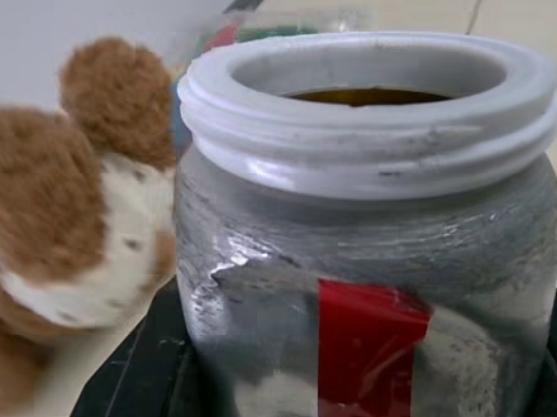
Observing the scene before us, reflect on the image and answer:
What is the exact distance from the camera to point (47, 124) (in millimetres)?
244

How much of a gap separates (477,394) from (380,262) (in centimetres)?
2.3

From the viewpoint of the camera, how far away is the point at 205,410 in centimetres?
7.2

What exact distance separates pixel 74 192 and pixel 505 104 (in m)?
0.225

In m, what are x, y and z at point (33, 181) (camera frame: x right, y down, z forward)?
(-0.115, -0.013, 0.236)

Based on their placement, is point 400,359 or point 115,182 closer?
point 400,359

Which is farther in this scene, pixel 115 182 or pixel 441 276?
pixel 115 182

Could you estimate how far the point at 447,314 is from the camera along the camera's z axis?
2.13 inches

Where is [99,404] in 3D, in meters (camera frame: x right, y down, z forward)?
(-0.022, 0.024, 0.060)

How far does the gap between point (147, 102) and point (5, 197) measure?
9.2 cm

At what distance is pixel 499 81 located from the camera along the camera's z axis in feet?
0.208

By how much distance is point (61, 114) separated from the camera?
0.255 meters

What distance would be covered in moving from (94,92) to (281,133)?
0.251m

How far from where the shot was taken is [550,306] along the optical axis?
0.063m

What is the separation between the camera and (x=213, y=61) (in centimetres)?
6.5

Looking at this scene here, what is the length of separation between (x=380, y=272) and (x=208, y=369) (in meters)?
0.028

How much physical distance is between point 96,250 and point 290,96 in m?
0.200

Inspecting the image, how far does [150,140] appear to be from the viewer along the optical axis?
0.282m

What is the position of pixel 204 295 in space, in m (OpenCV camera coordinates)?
(-0.009, 0.011, 0.061)

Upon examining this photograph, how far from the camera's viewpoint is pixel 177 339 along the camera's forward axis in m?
0.068
